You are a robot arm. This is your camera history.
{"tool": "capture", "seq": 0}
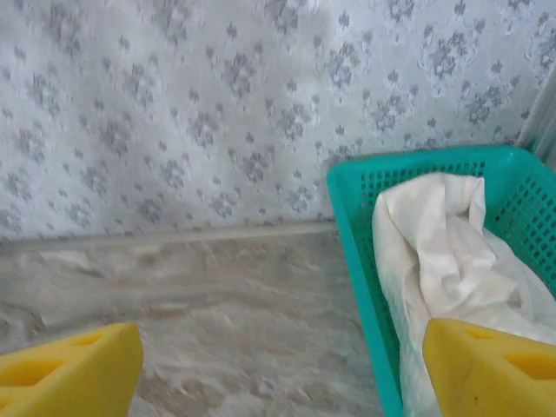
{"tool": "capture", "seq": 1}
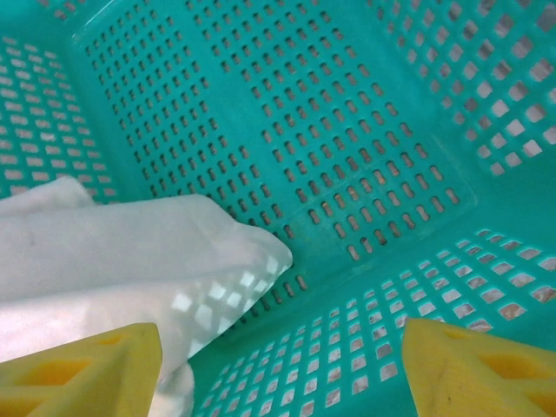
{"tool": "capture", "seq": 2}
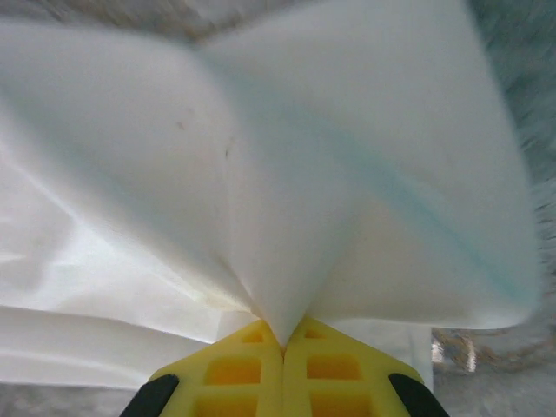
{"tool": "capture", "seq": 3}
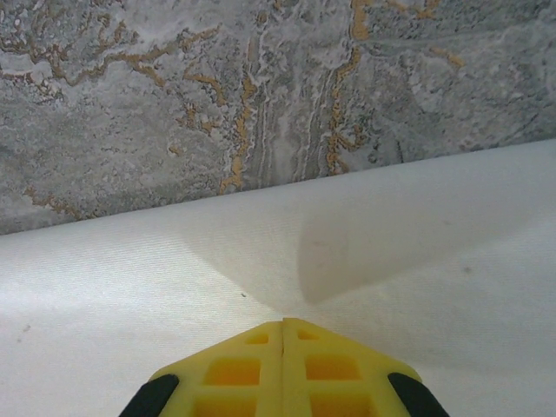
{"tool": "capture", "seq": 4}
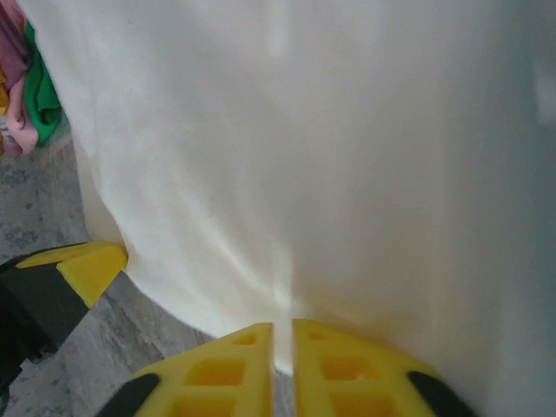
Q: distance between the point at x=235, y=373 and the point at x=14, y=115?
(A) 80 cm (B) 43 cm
(B)

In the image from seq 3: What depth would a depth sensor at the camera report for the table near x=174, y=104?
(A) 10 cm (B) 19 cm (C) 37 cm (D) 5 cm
(A)

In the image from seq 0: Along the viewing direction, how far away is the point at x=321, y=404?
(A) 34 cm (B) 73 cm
(A)

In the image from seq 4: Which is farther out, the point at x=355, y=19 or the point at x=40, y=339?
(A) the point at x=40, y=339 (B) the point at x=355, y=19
(A)

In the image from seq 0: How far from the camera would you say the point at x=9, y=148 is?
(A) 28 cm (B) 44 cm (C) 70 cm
(B)

